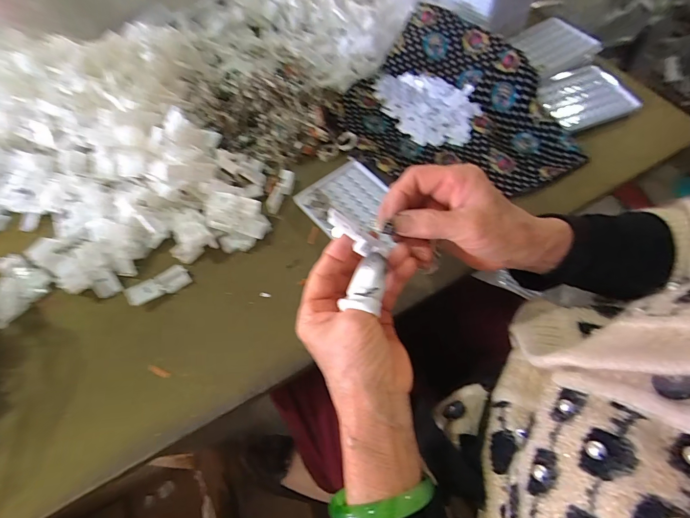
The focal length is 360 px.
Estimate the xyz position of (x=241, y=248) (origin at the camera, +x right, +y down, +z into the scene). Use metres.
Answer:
(-0.113, -0.011, 0.386)

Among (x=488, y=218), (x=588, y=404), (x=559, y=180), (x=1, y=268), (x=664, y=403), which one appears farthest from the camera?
(x=559, y=180)

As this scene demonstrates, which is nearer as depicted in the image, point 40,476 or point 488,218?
point 488,218

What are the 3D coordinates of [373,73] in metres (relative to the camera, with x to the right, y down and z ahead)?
(0.041, -0.274, 0.524)

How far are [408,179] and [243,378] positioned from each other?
227 mm

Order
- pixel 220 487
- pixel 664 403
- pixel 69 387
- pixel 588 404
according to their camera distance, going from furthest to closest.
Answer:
pixel 220 487
pixel 69 387
pixel 588 404
pixel 664 403

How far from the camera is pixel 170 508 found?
34.22 inches

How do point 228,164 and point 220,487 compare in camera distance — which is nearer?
point 228,164

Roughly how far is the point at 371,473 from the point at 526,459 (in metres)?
0.094

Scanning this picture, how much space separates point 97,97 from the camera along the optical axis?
16.06 inches

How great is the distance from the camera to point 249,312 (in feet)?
1.165

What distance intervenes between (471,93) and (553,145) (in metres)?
0.125

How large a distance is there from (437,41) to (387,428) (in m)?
0.485

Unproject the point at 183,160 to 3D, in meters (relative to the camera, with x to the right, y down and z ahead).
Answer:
(-0.174, -0.106, 0.384)

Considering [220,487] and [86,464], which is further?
[220,487]

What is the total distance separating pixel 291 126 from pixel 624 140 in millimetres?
443

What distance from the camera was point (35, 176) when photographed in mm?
389

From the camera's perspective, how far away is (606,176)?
0.453 meters

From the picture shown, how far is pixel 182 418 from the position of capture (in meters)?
0.308

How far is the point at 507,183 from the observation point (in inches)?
16.87

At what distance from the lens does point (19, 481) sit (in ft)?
0.932

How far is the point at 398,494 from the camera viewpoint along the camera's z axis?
231 mm

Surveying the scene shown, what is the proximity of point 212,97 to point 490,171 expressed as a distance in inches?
14.24
